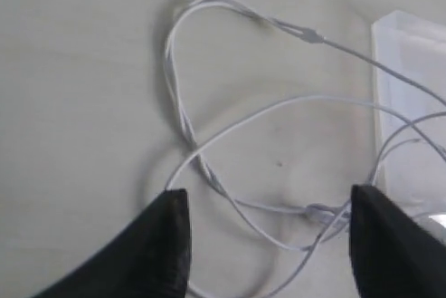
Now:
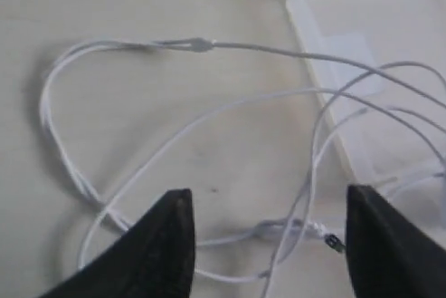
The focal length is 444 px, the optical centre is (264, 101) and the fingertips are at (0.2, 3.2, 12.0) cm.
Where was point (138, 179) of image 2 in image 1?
[227, 133]
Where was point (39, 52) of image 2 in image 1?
out of view
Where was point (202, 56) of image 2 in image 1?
[303, 45]
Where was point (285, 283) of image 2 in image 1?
[323, 262]
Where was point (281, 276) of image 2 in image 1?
[321, 254]
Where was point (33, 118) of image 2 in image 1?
[158, 47]
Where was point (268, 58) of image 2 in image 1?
[348, 67]
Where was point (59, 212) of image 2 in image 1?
[157, 138]
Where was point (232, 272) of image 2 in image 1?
[279, 238]
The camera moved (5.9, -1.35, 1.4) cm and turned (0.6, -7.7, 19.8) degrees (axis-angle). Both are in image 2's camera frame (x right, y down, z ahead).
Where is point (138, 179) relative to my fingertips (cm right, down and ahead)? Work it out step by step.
Same point in image 1: (227, 133)
Lens distortion: small
Without the rotation = (227, 133) rotated by (-0.6, 7.7, -19.8) degrees = (299, 138)
Parallax in x = 299 - 138 = 161 px
Pixels from centre = 299 - 264 = 35 px
Depth = (focal length * move right - pixels from centre * move ahead) / parallax = (444 * 5.9 - 35 * 1.4) / 161 = (2619.6 - 49) / 161 = 2570.6 / 161 = 16.0 cm
Right of the camera = (x - centre x) * depth / focal length = (138 - 264) * 16.0 / 444 = -4.5 cm
Down from the camera = (y - centre y) * depth / focal length = (179 - 101) * 16.0 / 444 = 2.8 cm
Offset = (right, down, depth) - fingertips = (-4.5, 2.8, 16.0) - (0.2, 3.2, 12.0) = (-4.7, -0.4, 4.0) cm
Is that point where the fingertips would close? no
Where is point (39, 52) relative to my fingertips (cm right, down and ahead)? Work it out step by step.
Same point in image 1: out of view, so can't triangulate
Depth by eye: about 16.5 cm
Right of the camera = (x - centre x) * depth / focal length = (39 - 264) * 16.5 / 444 = -8.4 cm
Down from the camera = (y - centre y) * depth / focal length = (52 - 101) * 16.5 / 444 = -1.8 cm
Offset = (right, down, depth) - fingertips = (-8.4, -1.8, 16.5) - (0.2, 3.2, 12.0) = (-8.6, -5.0, 4.5) cm
Is that point where the fingertips would close? no
